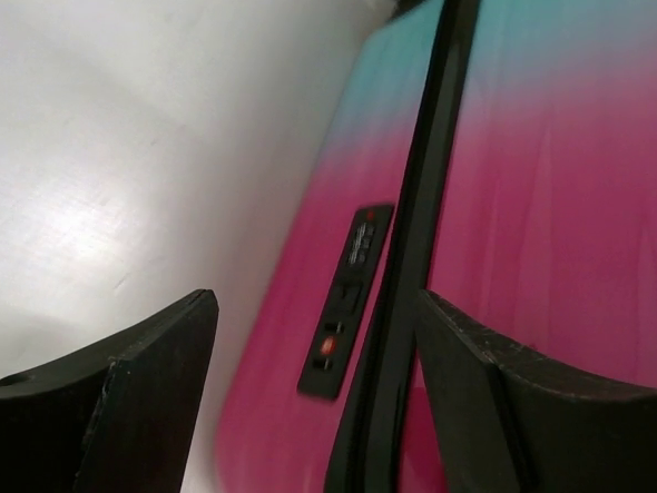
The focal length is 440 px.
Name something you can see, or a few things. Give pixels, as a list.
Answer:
- black lock panel [345,301]

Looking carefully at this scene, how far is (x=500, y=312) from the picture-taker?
0.490ft

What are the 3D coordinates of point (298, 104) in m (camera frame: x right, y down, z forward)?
(-0.020, -0.095, 0.290)

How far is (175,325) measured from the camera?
0.358 feet

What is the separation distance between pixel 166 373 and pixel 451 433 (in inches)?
2.74

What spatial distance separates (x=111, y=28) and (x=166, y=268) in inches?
4.65

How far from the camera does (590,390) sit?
0.205 ft

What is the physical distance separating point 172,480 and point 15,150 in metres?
0.150

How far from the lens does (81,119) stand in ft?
0.642

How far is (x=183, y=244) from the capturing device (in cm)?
22.4

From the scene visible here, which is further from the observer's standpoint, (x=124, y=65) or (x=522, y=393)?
(x=124, y=65)

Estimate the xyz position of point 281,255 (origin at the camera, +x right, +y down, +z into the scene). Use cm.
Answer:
(-2.9, 0.5, 26.6)

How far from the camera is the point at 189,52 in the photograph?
0.237 metres

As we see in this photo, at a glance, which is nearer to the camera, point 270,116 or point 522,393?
point 522,393

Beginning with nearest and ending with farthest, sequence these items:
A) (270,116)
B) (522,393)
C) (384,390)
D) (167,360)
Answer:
(522,393) < (167,360) < (384,390) < (270,116)

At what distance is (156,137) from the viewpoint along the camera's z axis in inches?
8.66

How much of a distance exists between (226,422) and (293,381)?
0.052 meters

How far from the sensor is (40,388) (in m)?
0.066
